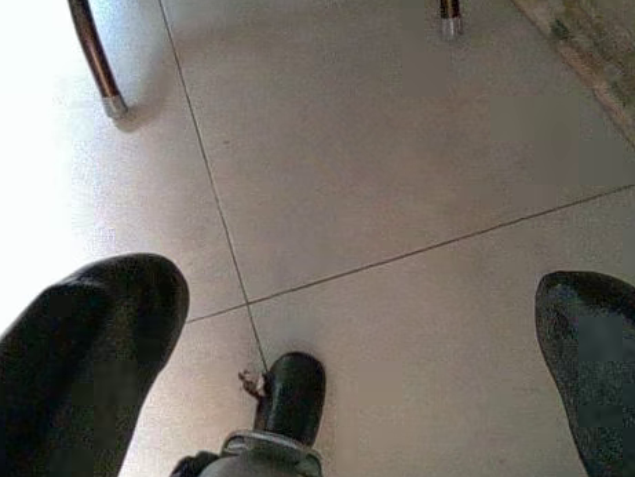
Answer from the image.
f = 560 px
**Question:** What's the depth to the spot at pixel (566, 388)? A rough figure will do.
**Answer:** 9cm

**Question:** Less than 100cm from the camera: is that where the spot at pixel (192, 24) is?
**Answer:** Yes

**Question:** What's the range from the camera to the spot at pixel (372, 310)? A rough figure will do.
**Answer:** 63cm

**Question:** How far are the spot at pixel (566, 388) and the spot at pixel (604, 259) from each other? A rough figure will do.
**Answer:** 62cm

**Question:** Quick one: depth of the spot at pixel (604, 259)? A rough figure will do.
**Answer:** 64cm

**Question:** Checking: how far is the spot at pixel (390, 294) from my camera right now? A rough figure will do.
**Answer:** 63cm

